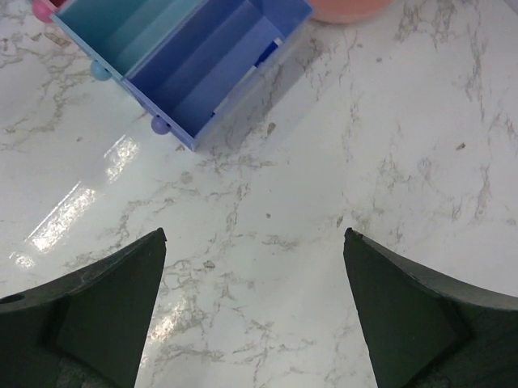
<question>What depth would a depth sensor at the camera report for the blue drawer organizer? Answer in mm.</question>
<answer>about 326 mm</answer>
